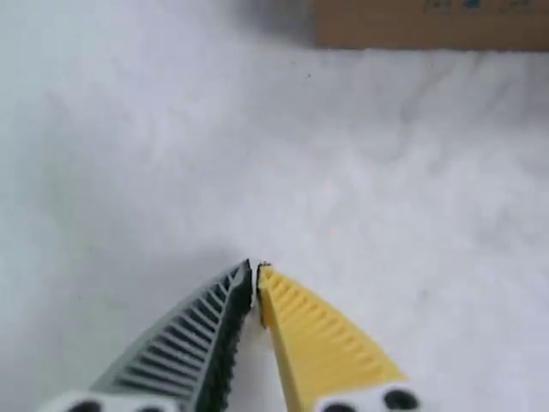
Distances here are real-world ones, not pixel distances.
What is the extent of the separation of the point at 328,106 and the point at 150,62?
7.7 centimetres

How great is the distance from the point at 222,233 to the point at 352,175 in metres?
0.05

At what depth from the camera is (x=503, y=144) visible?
0.14m

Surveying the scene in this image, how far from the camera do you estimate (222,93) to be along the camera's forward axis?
0.511 ft

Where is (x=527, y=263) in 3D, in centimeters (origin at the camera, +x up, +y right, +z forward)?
(-1.8, 8.4, 12.9)

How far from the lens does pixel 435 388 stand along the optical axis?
0.418 feet

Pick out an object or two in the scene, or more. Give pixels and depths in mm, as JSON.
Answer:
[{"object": "box wall", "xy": [429, 24], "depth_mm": 132}]

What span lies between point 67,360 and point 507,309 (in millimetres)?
160

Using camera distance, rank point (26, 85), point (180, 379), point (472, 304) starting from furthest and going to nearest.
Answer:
point (26, 85), point (472, 304), point (180, 379)

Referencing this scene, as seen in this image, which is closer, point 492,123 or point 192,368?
point 192,368

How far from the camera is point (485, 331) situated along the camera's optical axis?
0.13m

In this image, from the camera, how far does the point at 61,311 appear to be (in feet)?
0.50

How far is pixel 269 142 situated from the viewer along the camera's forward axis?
149 mm

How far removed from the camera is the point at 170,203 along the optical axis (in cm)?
15.3

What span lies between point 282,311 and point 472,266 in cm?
6.8

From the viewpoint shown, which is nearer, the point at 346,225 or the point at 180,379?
the point at 180,379

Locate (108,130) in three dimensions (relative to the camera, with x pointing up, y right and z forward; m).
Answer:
(0.033, -0.070, 0.162)

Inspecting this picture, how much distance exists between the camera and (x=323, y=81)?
0.490ft
